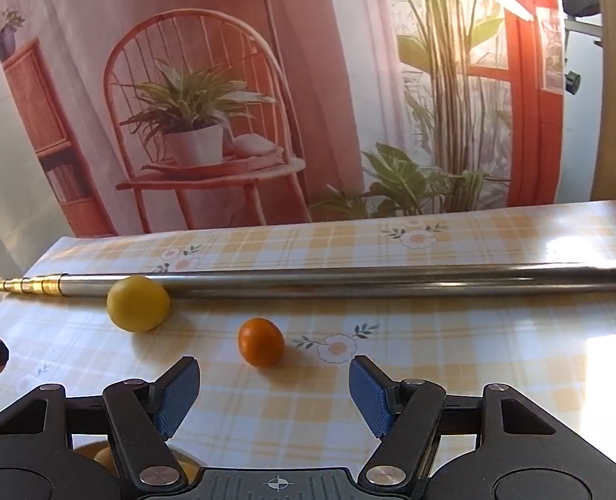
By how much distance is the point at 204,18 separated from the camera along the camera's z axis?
1.918 ft

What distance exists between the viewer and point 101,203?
0.890 meters

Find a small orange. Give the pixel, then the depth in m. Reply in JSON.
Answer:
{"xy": [260, 341], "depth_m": 0.282}

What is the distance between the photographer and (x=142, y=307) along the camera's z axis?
0.328 meters

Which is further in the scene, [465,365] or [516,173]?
[516,173]

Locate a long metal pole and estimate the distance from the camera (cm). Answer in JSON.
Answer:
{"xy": [394, 280], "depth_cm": 31.7}

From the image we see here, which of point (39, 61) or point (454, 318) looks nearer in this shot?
point (454, 318)

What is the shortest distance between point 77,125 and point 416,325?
0.864 m

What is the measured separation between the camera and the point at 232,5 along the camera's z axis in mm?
563

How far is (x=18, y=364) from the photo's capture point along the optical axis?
33.1 cm

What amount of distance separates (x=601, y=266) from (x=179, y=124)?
74.5cm

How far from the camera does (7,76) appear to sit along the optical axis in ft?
2.303

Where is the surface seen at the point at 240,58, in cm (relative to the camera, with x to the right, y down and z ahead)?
(-11.5, -34.6, 62.7)

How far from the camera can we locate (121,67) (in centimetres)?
66.5

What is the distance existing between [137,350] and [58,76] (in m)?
0.744

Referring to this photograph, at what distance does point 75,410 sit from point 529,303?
0.328 metres

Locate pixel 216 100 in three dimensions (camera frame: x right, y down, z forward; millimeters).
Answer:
(-169, -289, 684)

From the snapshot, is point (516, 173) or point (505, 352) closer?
point (505, 352)

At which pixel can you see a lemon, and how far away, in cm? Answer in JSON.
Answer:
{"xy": [138, 304], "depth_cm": 32.7}

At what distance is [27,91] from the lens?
721mm
